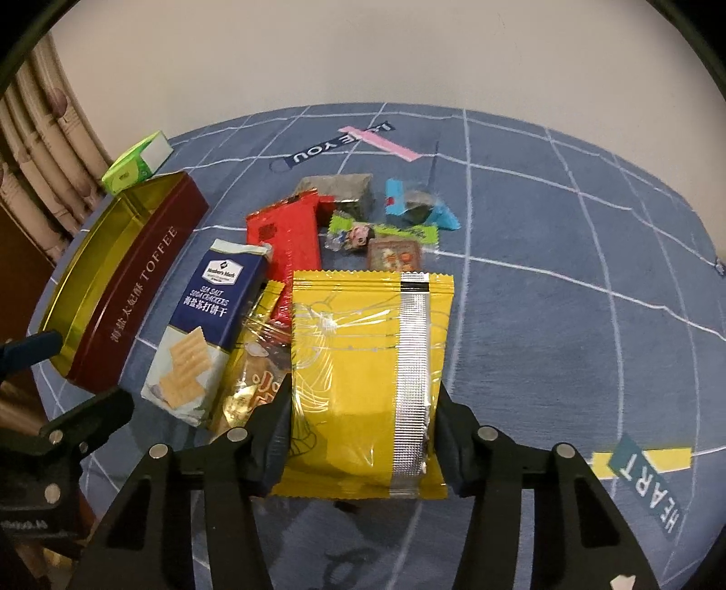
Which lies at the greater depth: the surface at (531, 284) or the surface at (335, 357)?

surface at (531, 284)

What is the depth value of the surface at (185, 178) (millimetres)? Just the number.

219

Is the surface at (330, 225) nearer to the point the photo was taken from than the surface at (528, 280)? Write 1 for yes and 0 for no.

0

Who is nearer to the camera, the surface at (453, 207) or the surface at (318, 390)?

surface at (318, 390)

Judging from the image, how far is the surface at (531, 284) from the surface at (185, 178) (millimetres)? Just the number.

322

